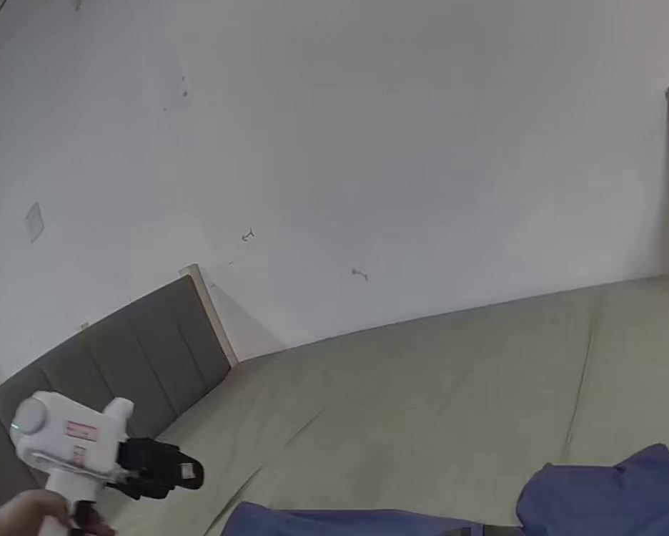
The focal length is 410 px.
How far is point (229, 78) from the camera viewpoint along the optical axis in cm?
122.8

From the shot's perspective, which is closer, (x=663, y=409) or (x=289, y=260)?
(x=663, y=409)

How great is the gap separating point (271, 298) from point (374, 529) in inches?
39.66

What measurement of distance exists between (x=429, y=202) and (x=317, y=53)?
54.2 cm

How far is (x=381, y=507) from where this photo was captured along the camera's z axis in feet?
1.437

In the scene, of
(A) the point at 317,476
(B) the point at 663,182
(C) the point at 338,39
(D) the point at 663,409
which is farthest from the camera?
(C) the point at 338,39

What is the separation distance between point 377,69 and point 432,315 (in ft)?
2.295

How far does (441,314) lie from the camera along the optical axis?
1089mm

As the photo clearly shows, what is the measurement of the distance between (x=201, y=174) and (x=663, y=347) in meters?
1.374

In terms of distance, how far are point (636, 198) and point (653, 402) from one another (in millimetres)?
652

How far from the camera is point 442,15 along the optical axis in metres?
0.932

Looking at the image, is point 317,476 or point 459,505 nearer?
point 459,505

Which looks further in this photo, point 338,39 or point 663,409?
point 338,39

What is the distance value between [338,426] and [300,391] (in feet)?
0.858

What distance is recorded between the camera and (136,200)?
1.508m

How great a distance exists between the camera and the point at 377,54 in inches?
40.40

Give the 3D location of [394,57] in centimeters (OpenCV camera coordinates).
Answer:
(11.8, -56.2, 100.9)

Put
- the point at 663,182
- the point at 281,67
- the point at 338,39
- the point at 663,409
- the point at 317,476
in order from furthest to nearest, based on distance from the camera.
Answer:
the point at 281,67 > the point at 338,39 > the point at 663,182 > the point at 317,476 > the point at 663,409

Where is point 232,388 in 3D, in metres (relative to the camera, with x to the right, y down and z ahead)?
(-0.313, 0.331, 1.163)

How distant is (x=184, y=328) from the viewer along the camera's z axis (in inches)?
51.26

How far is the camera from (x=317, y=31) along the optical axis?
1080 mm

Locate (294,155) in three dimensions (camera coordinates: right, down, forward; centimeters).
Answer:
(-13.0, -32.7, 119.5)

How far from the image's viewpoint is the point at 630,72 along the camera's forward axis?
761 mm
